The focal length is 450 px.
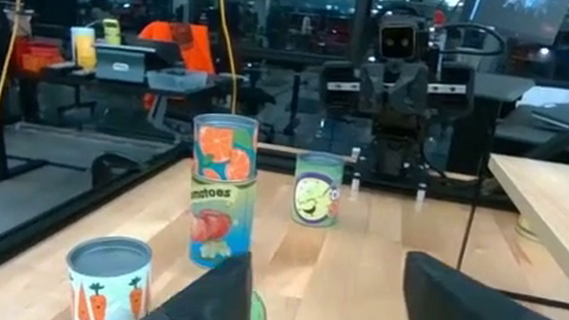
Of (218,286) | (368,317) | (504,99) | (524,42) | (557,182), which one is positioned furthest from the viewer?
(524,42)

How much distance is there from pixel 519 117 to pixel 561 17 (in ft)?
1.063

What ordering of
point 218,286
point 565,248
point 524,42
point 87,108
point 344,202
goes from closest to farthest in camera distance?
point 218,286 → point 565,248 → point 344,202 → point 524,42 → point 87,108

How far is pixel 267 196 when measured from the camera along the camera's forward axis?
68.7 cm

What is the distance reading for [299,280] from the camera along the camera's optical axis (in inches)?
18.16

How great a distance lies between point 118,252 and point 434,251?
377 mm

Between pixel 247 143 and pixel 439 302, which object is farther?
pixel 247 143

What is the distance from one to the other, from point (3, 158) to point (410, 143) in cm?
290.2

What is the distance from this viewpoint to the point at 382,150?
2.471ft

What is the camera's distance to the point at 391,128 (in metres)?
0.736

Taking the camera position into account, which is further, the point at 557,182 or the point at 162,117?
the point at 162,117

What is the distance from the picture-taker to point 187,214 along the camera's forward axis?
594 millimetres

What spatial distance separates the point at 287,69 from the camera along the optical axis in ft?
11.644

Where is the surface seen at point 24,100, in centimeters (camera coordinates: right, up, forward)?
(-224.2, 50.8, 387.7)

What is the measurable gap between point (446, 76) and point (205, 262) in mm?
368

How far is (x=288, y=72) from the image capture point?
3553mm

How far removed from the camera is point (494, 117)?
105.4 centimetres

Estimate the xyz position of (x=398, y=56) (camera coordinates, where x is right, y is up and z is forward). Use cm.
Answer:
(14.6, 13.3, 58.6)

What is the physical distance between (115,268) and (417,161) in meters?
0.566

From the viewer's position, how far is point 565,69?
312.2 cm

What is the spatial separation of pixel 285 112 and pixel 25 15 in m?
1.934

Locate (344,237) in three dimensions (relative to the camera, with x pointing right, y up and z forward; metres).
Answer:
(0.076, -0.100, 0.571)

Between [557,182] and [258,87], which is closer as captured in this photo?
[557,182]
